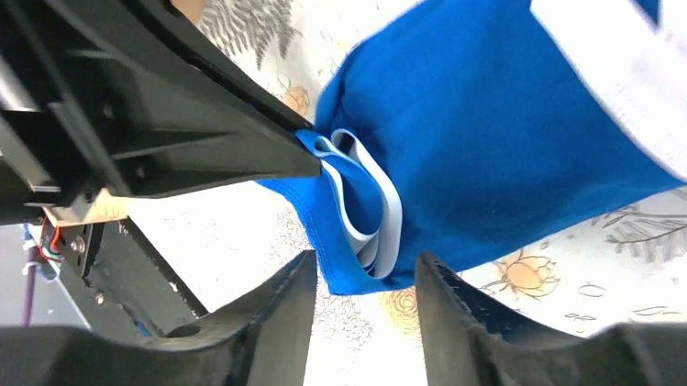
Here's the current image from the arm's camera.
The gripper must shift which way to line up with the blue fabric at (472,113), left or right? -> right
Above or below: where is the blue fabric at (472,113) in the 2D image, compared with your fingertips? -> above
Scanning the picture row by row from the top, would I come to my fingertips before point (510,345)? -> yes
